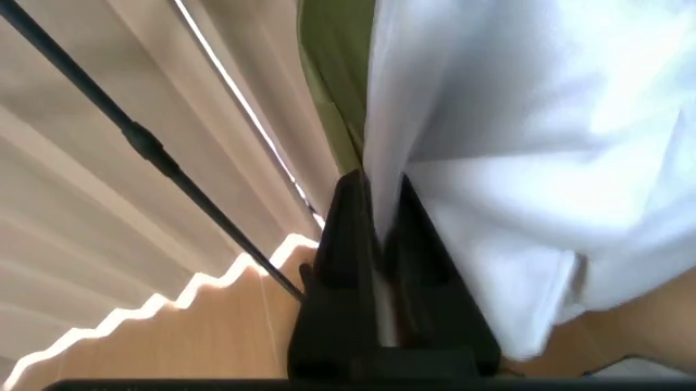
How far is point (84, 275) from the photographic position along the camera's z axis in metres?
1.041

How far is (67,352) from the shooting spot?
4.261 feet

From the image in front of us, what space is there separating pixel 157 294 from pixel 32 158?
684 millimetres

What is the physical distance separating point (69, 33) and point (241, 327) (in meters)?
0.937

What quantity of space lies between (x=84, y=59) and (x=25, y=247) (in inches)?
22.96

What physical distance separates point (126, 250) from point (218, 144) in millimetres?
468

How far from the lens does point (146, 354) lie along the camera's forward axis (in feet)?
3.957

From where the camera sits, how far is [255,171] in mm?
961

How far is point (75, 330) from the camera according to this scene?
125.9 cm

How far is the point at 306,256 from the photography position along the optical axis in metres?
1.251

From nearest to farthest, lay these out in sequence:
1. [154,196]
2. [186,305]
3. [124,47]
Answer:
1. [124,47]
2. [154,196]
3. [186,305]

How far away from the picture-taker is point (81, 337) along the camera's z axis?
51.17 inches

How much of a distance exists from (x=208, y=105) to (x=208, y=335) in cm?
81.1

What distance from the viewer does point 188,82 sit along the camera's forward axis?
71.1 cm

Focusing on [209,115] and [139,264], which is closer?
[209,115]

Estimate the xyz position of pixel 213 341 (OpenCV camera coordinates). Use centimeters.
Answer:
(-43.1, 48.8, 116.8)

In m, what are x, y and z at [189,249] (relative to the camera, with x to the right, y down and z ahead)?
(-0.488, 0.170, 1.118)

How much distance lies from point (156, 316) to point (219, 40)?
1.063 meters

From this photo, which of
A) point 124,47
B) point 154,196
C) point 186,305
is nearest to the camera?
point 124,47

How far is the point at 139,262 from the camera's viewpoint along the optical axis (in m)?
1.087

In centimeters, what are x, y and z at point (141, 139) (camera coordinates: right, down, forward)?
(-27.3, -7.7, 47.5)

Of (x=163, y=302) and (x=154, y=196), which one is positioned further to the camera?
(x=163, y=302)

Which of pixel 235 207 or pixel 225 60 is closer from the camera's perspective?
pixel 225 60
